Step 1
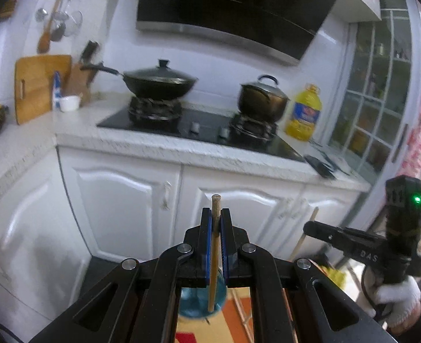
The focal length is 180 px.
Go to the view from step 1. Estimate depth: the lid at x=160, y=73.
58 cm.

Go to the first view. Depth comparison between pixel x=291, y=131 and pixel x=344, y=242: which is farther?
Pixel x=291, y=131.

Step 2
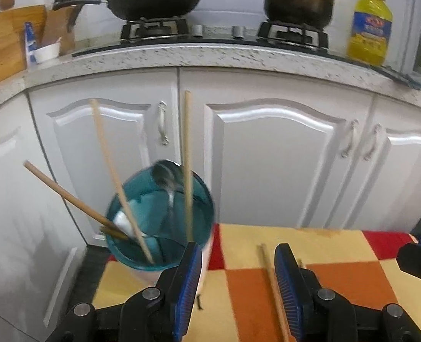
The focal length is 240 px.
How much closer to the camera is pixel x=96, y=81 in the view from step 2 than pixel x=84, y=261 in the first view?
17 cm.

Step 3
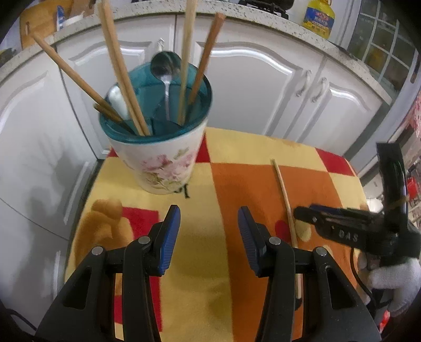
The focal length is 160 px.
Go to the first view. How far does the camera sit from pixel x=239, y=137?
65 cm.

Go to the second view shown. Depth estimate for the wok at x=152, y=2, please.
54 cm.

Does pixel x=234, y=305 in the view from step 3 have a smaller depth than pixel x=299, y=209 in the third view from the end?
Yes.

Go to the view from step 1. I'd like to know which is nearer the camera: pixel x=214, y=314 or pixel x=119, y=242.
Pixel x=214, y=314.

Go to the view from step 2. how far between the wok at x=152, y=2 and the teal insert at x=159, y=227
63 cm.

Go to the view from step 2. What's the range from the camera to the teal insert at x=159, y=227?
27 cm.

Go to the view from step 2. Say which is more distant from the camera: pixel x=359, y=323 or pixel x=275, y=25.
Pixel x=275, y=25.

